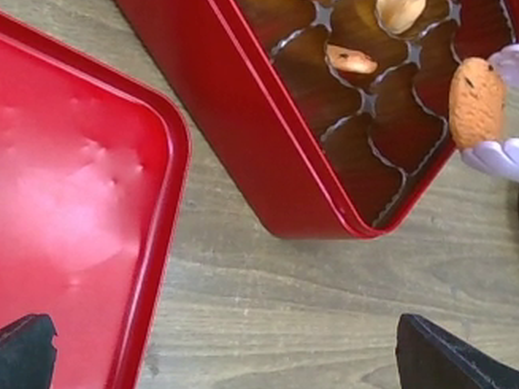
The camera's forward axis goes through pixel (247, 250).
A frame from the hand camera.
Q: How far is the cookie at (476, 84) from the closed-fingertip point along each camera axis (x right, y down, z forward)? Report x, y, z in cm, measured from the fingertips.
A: [9.6, -8.3, 9.2]
